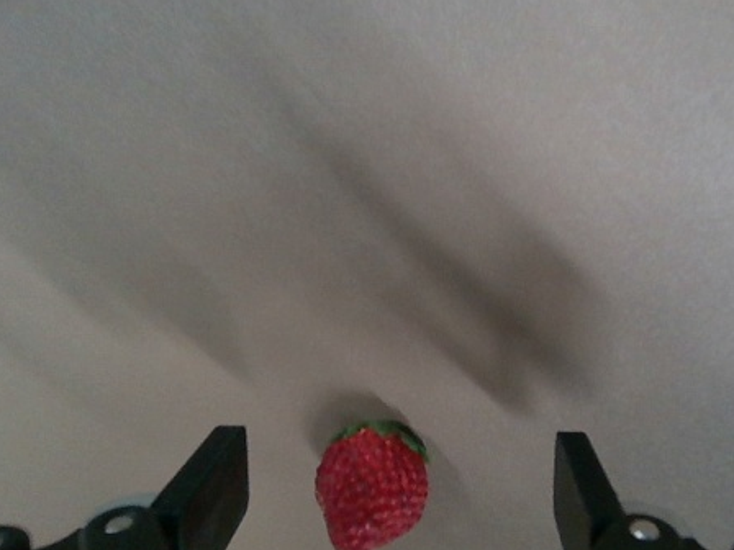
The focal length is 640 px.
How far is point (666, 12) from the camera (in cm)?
14.6
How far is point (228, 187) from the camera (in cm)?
17.8
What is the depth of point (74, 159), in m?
0.185
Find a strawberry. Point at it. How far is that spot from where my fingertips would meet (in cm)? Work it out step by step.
Where the fingertips would meet: at (401, 476), depth ≈ 16.4 cm
Strawberry: at (372, 478), depth ≈ 17.4 cm
Ahead = object depth − fingertip depth = 17.4 − 16.4 = 1.0 cm
Right of the fingertips ≈ -0.8 cm
Down from the fingertips ≈ 0.5 cm
Total distance = √(ahead² + right² + down²) = √(1.0² + (-0.8)² + 0.5²) = 1.4 cm
